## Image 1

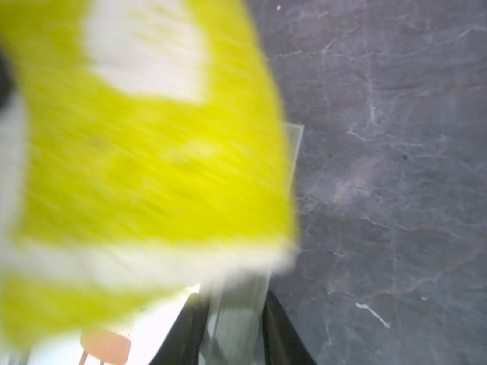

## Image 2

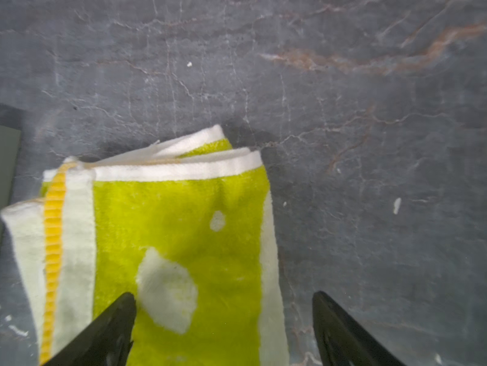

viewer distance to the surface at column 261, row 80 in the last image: 12.3 centimetres
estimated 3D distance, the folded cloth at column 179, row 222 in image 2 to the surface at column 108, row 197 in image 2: 3.5 centimetres
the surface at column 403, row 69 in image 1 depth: 9.5 centimetres
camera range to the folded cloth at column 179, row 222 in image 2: 9.4 centimetres
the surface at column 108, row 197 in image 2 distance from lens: 9.1 centimetres
